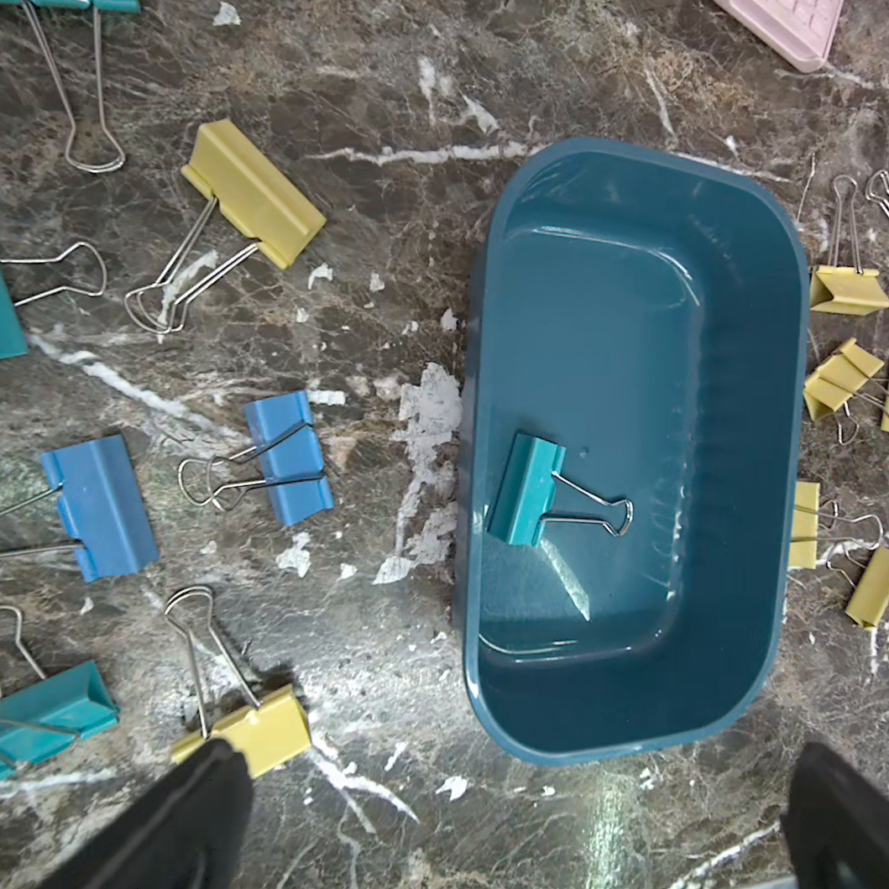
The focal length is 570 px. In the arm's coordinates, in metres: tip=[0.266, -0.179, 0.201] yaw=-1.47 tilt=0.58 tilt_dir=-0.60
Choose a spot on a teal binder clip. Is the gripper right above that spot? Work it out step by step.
Teal binder clip: at (7, 734)
Where the gripper would land: (357, 551)
Error right in the image ≈ -0.128 m
Error up in the image ≈ -0.050 m
Image right, in the arm's axes = (cos(yaw), sin(yaw)) = (cos(-1.47), sin(-1.47)) = (0.101, -0.995)
Image up, in the arm's axes = (-sin(yaw), cos(yaw)) = (0.995, 0.101)
Move = error right × image right + error up × image up = -0.128 × (0.101, -0.995) + (-0.050) × (0.995, 0.101) = (-0.063, 0.122) m
Goal = tip + move = (0.266, -0.179) + (-0.063, 0.122) = (0.203, -0.057) m
Length of the move = √((-0.063)² + 0.122²) = 0.137 m
Lined up (within 0.02 m)? 0.137 ≥ 0.02, so no
